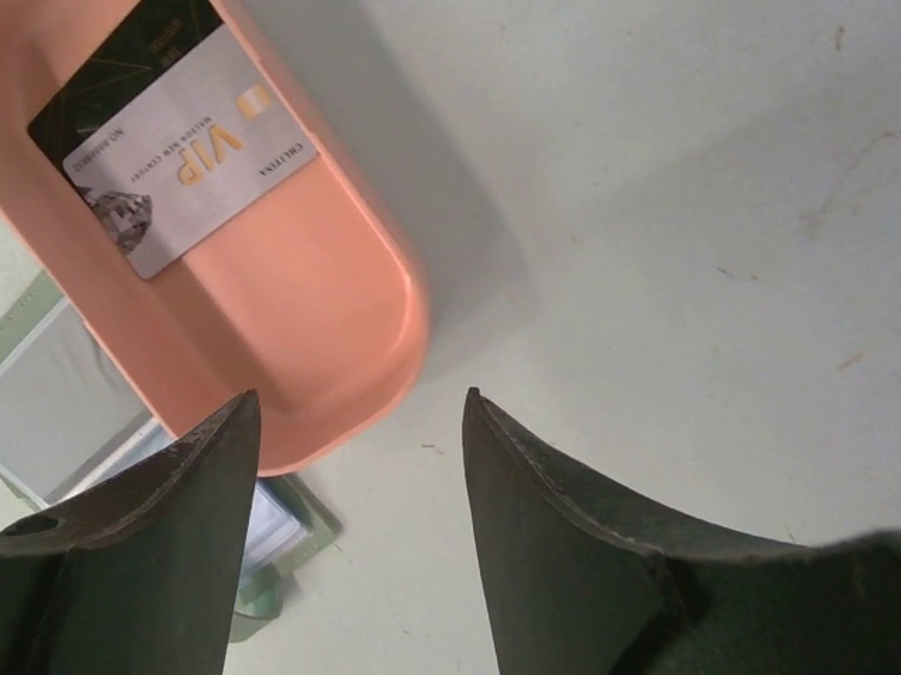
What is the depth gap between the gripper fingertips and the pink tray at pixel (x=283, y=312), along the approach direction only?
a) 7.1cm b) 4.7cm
a

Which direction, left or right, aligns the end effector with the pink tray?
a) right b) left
b

